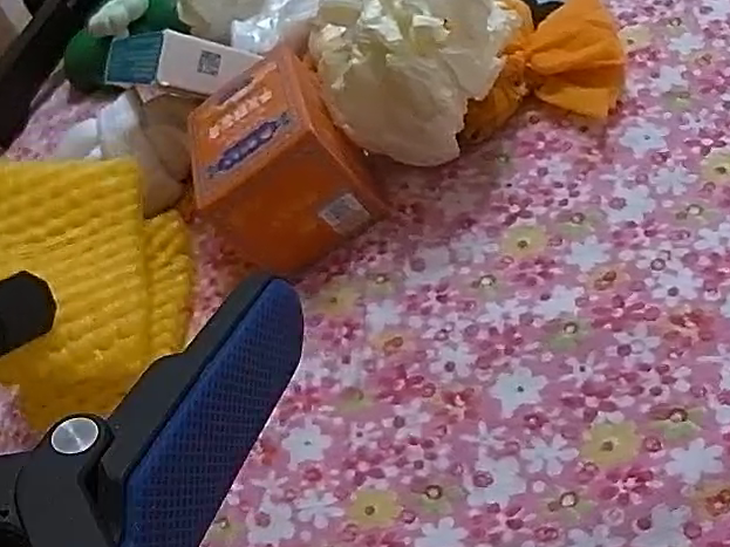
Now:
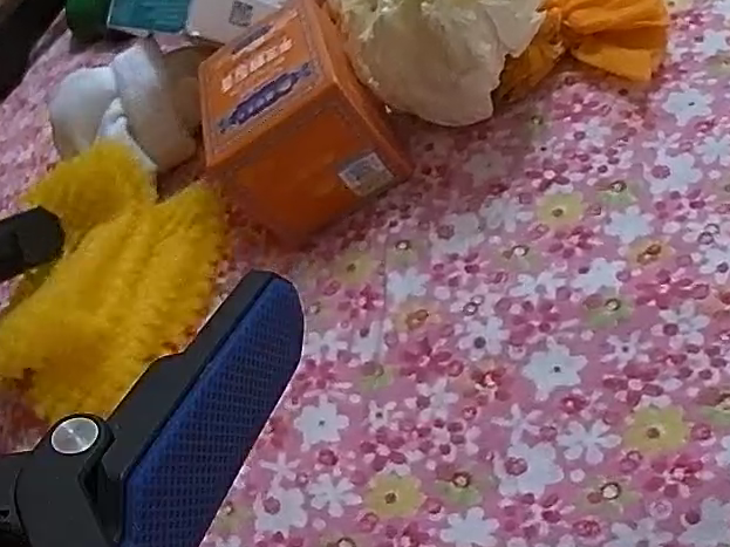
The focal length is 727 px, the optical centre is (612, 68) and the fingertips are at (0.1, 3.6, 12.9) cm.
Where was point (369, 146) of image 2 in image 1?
[346, 188]
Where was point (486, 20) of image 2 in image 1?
[447, 68]
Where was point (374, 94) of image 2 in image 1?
[349, 139]
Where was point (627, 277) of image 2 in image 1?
[585, 302]
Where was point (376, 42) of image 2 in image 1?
[347, 91]
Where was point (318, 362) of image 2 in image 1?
[303, 387]
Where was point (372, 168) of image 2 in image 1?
[350, 207]
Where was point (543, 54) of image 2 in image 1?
[507, 95]
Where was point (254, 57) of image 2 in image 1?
[239, 107]
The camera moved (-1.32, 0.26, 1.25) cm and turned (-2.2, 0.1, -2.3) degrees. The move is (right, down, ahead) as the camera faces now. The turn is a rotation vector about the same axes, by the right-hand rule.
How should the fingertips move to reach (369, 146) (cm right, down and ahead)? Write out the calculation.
Same point in image 1: (346, 188)
Lens distortion: too large to triangulate
Estimated depth ≈ 18.8 cm
Right of the camera ≈ -6.6 cm
Down from the camera ≈ 2.1 cm
From the fingertips = (right, down, depth) - fingertips = (-6.6, 2.1, 18.8) - (0.1, 3.6, 12.9) = (-6.7, -1.5, 5.9) cm
Between the fingers? no
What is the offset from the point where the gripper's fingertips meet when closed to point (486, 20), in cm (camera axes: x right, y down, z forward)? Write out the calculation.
Same point in image 1: (447, 68)
Lens distortion: small
Corrected for the turn = (447, 68) rotated by (2.2, -0.1, 2.3) degrees = (446, 33)
Disparity in x = 446 - 486 = -40 px
Pixels from centre = 446 - 612 = -166 px
Depth = (focal length × move right - pixels from centre × move ahead) / disparity = (727 × (-1.32) - (-166) × 1.25) / (-40) = (-959.64 - (-207.5)) / (-40) = -752.14 / (-40) = 18.8 cm
Right of the camera = (x - centre x) × depth / focal length = (486 - 612) × 18.8 / 727 = -3.3 cm
Down from the camera = (y - centre y) × depth / focal length = (20 - 68) × 18.8 / 727 = -1.2 cm
From the fingertips = (right, down, depth) - fingertips = (-3.3, -1.2, 18.8) - (0.1, 3.6, 12.9) = (-3.4, -4.8, 5.9) cm
Between the fingers? no
